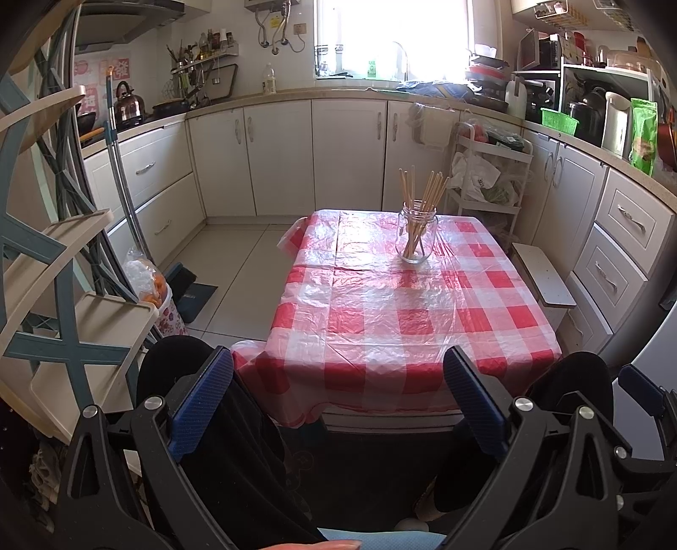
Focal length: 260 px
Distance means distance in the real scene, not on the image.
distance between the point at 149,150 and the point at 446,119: 138.6cm.
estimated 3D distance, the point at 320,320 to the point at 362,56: 180.7cm.
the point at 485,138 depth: 87.4cm.
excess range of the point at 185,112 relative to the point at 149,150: 17.4cm.
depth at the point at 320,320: 40.6cm.
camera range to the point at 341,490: 49.6cm.
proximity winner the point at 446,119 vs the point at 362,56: The point at 446,119.
